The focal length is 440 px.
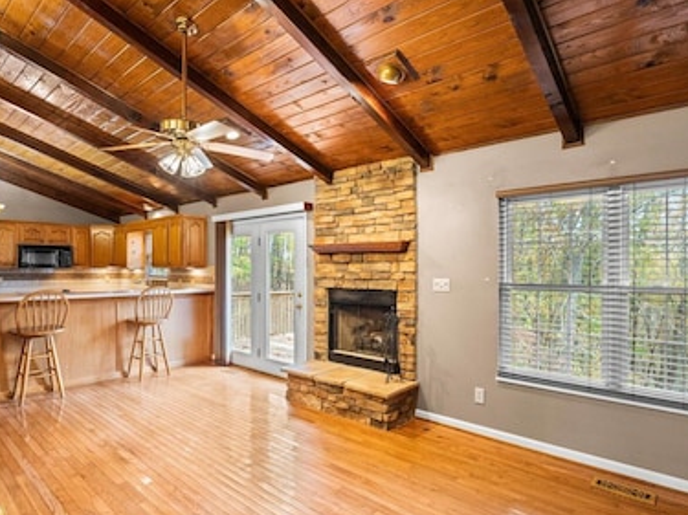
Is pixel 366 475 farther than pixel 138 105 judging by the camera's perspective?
No

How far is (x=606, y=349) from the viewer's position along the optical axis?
296 cm

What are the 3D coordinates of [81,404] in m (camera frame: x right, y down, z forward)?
(-2.56, 1.46, 4.41)

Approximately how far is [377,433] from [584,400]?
160 cm

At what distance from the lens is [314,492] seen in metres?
2.66

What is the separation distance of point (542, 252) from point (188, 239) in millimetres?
4879

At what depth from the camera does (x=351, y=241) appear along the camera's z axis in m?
4.59

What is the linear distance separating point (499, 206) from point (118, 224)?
7.72 meters

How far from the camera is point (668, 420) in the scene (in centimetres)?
266

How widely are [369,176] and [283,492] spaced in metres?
2.92

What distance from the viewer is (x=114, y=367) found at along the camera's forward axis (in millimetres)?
5410

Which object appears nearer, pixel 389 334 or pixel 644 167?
pixel 644 167

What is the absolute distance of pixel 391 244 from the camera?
4083mm

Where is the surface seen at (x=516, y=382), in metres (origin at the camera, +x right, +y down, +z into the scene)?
(1.36, 0.98, 3.35)

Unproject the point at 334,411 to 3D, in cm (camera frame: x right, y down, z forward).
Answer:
(-7, 142, 401)

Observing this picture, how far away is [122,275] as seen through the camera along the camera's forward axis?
8.54m

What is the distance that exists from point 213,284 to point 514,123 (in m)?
4.60

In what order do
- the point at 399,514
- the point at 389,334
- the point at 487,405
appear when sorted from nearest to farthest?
the point at 399,514 → the point at 487,405 → the point at 389,334

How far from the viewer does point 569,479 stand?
277 cm

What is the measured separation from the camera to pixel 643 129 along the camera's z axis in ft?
9.19

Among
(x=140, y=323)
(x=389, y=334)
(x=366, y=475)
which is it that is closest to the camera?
(x=366, y=475)

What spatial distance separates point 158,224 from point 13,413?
336 cm

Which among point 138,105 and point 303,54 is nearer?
point 303,54
